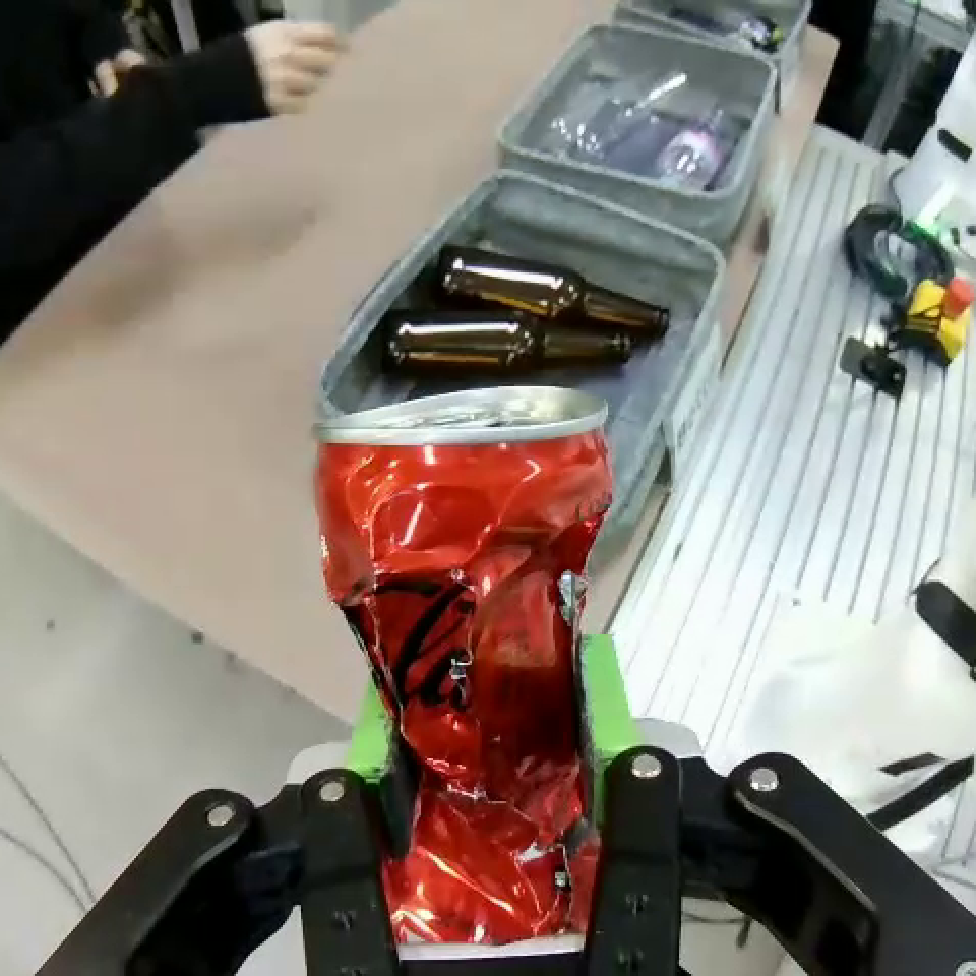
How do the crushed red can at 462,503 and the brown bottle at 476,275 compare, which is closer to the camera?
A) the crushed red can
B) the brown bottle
A
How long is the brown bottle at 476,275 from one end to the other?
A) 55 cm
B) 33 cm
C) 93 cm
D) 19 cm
D
